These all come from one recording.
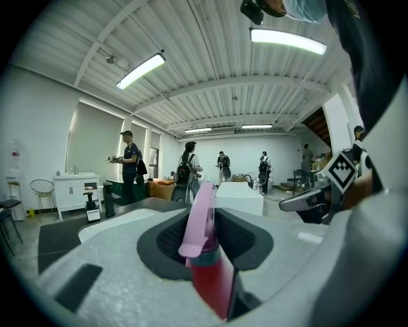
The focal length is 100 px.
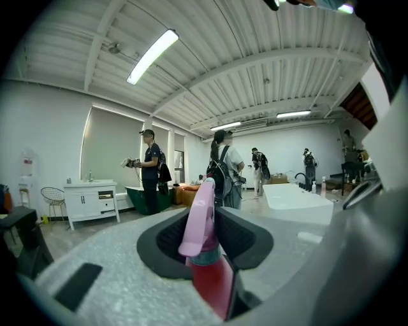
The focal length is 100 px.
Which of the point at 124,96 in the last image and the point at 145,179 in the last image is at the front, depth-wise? The nearer one is the point at 145,179 in the last image.
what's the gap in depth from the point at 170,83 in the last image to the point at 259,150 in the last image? Something like 2.02 meters.
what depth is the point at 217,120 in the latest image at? Close to 3.45 meters.
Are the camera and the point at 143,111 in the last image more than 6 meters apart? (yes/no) no
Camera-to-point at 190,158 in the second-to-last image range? It's about 1.80 meters away.
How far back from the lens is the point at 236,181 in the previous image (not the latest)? The depth is 3.92 meters.
